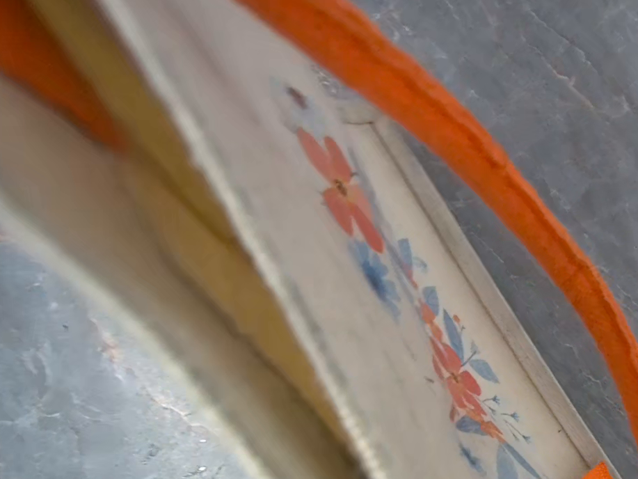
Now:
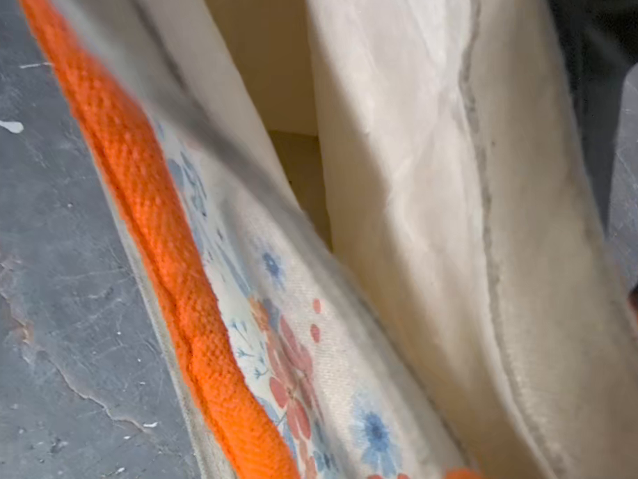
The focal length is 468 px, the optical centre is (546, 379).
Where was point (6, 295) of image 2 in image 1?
[93, 318]
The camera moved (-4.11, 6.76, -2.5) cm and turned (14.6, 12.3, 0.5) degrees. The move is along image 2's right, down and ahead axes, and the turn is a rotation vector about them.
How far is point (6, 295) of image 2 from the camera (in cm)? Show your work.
Same point in image 1: (93, 318)
Lens distortion: small
Corrected for the turn = (93, 318) rotated by (-14.6, -12.3, -0.5) degrees = (-157, 444)
Parallax in x = -157 - 6 = -163 px
Pixels from centre = -157 - 546 = -703 px
Depth = (focal length × move right - pixels from centre × move ahead) / parallax = (468 × (-4.11) - (-703) × (-2.5)) / (-163) = (-1923.48 - 1757.5) / (-163) = -3680.98 / (-163) = 22.6 cm
